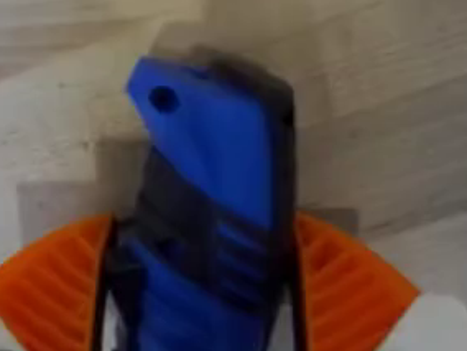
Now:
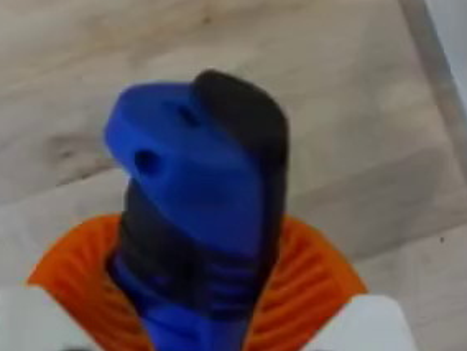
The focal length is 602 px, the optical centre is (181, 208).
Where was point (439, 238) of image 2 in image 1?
out of view
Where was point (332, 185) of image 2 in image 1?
[387, 106]
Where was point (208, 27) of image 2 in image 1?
out of view
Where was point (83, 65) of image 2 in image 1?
out of view
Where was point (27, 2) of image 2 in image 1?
out of view
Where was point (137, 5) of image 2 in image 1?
out of view
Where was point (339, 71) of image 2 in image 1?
out of view
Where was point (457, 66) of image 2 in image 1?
out of view
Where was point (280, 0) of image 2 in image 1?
out of view
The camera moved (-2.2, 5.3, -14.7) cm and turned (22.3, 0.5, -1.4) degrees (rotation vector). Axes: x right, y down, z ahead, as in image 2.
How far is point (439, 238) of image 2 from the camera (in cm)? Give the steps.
In image 1: out of view, so can't triangulate
Depth by eye ~ 32.4 cm
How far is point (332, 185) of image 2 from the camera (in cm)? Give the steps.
In image 1: (387, 106)
Lens distortion: small
Corrected for the turn = (387, 106) rotated by (-22.3, -0.5, 1.4) degrees = (383, 349)
Parallax in y = 349 - 185 = 164 px
Pixels from centre = 349 - 208 = 141 px
Depth = (focal length * move down - pixels from centre * move ahead) / parallax = (602 * 5.3 - 141 * (-14.7)) / 164 = (3190.6 - (-2072.7)) / 164 = 5263.3 / 164 = 32.1 cm
